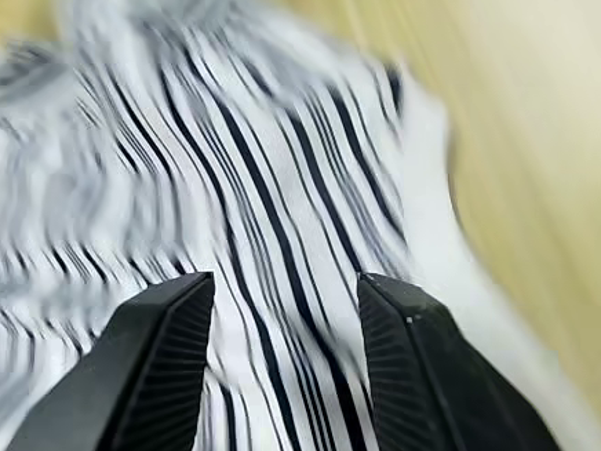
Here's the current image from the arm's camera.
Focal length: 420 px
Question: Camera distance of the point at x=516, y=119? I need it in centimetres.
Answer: It's about 15.3 centimetres away.

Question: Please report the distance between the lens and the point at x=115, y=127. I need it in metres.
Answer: Close to 0.215 metres.

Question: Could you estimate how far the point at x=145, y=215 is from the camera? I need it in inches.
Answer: Approximately 7.2 inches.

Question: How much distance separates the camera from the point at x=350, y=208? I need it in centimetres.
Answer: I'd estimate 15.5 centimetres.

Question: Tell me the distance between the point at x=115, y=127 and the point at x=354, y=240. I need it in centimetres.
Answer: That's roughly 14.2 centimetres.

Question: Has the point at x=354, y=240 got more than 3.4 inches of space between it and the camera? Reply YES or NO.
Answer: YES.

